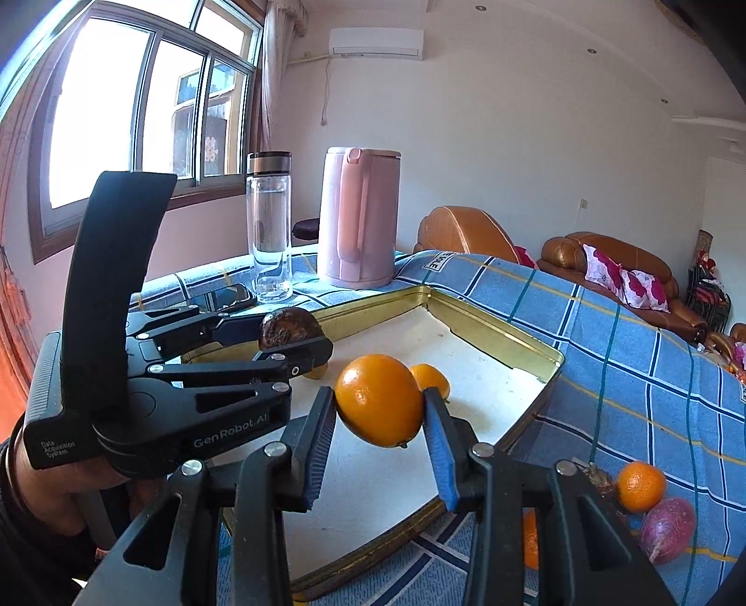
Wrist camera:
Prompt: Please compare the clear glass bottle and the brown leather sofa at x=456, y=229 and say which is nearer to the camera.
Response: the clear glass bottle

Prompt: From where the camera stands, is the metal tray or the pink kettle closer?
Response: the metal tray

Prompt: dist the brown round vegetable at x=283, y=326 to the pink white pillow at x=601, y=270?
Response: 250.1 cm

